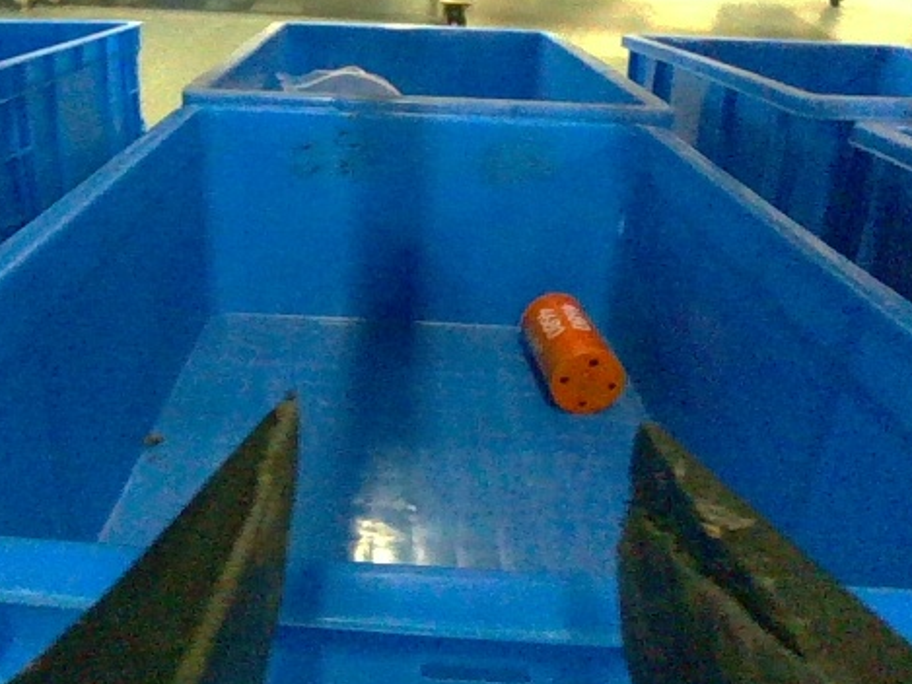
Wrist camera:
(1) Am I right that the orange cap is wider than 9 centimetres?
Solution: nope
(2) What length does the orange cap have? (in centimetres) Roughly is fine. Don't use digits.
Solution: eight centimetres
